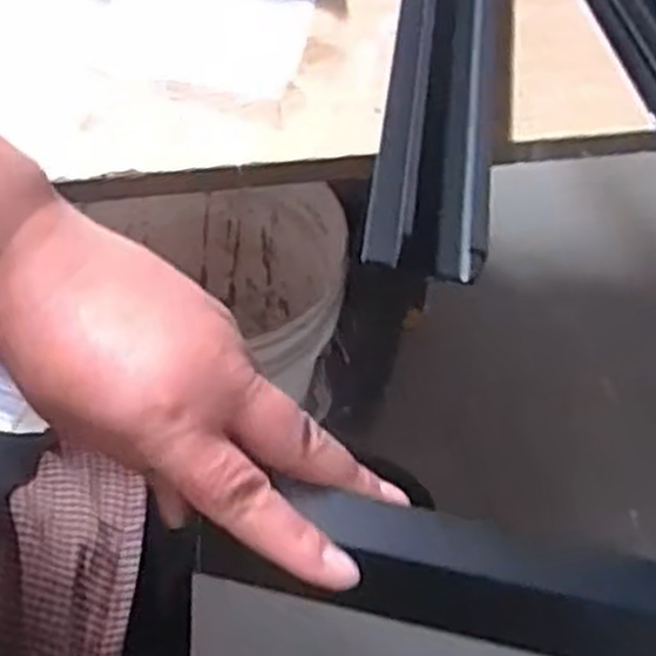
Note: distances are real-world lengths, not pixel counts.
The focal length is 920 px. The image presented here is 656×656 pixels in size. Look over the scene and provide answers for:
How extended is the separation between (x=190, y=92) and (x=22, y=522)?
0.742 feet

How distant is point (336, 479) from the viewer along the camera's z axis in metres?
0.327

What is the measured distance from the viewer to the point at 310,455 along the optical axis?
0.319 metres

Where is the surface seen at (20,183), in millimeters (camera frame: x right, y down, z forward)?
(-105, -49, 303)

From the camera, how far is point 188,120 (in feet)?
1.463

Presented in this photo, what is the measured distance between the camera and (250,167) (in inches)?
16.91

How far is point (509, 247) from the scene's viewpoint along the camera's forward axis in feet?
6.033

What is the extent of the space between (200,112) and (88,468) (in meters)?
0.191

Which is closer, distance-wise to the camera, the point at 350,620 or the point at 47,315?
the point at 47,315

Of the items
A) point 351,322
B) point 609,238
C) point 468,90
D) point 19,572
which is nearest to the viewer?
point 19,572

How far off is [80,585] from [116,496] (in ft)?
0.178

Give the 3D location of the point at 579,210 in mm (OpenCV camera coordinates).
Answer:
(469, -222, 1782)

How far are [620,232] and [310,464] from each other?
1.558 m

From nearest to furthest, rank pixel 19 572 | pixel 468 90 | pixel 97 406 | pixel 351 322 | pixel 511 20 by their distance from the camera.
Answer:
pixel 97 406, pixel 19 572, pixel 468 90, pixel 511 20, pixel 351 322

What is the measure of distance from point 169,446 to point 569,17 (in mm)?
376

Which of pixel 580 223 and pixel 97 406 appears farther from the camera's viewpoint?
pixel 580 223

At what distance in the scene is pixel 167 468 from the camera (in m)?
0.295

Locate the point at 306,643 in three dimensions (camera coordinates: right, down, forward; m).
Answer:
(-0.027, 0.384, 1.128)

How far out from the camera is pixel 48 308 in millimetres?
297

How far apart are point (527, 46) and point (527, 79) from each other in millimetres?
29

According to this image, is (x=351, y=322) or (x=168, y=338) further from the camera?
(x=351, y=322)

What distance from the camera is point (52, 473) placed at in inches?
17.70

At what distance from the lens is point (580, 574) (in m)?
0.319
